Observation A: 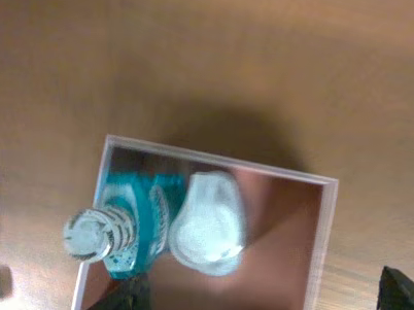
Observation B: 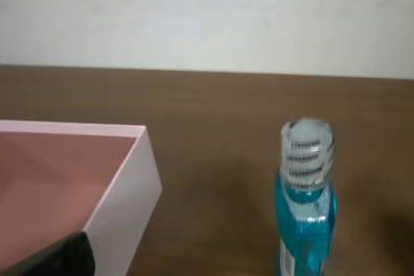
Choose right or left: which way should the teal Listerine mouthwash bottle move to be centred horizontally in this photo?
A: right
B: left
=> B: left
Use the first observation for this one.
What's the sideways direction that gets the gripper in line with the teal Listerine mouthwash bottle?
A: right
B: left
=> B: left
